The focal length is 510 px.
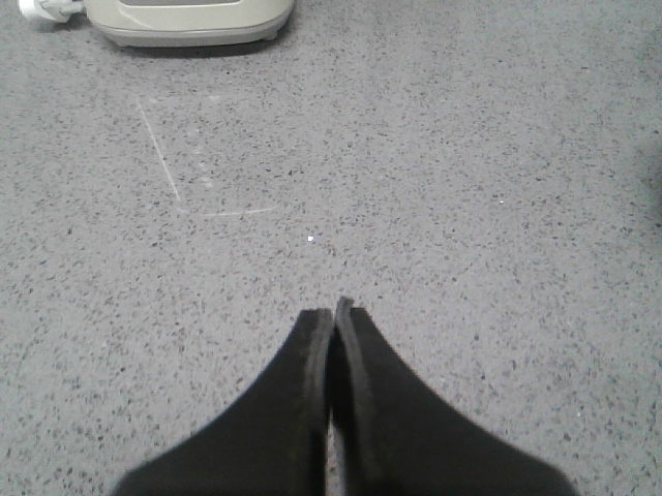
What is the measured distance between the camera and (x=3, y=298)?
0.256 meters

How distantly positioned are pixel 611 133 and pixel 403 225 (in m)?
0.161

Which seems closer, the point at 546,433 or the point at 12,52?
the point at 546,433

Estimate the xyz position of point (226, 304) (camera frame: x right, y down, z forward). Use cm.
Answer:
(-5.3, 4.0, 25.5)

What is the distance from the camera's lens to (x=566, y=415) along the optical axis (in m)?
0.223

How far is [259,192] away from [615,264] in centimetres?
20.0

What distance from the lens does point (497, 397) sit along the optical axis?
22.8cm

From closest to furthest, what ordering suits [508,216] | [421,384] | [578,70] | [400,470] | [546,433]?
[400,470] < [421,384] < [546,433] < [508,216] < [578,70]

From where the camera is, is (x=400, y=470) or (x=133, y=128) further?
(x=133, y=128)

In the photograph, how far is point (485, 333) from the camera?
24.7 cm

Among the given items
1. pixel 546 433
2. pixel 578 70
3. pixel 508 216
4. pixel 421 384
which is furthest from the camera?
pixel 578 70

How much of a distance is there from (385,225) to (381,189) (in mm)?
27

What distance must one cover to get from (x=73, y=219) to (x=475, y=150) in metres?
0.242

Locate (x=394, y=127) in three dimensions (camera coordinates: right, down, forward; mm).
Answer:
(41, -64, 335)

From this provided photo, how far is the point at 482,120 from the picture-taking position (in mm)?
339

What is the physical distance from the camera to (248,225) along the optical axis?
285mm

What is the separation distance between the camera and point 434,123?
338 millimetres

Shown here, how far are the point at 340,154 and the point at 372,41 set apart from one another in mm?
125

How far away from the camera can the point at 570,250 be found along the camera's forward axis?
27.6cm

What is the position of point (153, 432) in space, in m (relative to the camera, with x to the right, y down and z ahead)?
(-0.076, 0.088, 0.217)

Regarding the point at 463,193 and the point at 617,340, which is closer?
the point at 617,340

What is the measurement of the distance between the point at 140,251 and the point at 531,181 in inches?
9.02

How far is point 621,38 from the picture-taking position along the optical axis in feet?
1.305
